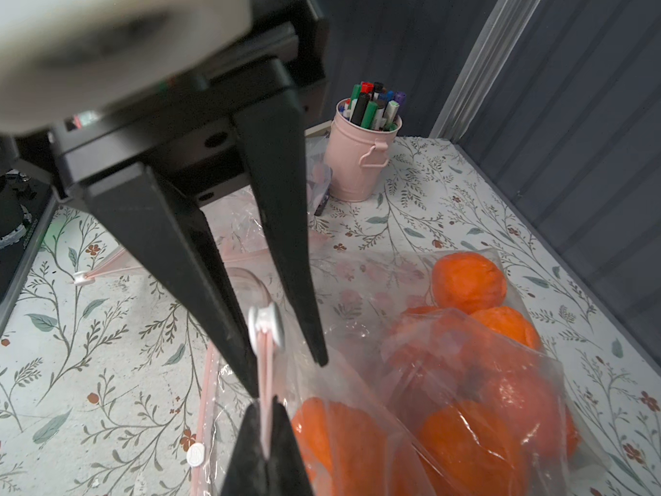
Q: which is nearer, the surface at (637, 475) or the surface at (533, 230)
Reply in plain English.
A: The surface at (637, 475) and the surface at (533, 230) differ in depth, and the closer of them is the surface at (637, 475).
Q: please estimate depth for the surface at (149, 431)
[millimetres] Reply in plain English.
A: The estimated depth of the surface at (149, 431) from the camera is 253 mm.
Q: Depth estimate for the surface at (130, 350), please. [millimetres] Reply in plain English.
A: The surface at (130, 350) is at a depth of 286 mm.
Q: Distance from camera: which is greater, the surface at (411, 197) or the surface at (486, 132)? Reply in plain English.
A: Given the surface at (411, 197) and the surface at (486, 132), the farther one from the lens is the surface at (486, 132).
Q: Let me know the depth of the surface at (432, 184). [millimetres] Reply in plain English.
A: The surface at (432, 184) sits 616 mm from the camera.
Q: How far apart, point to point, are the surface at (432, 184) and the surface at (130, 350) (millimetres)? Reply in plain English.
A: Measured point to point, the surface at (432, 184) and the surface at (130, 350) are 531 mm apart.
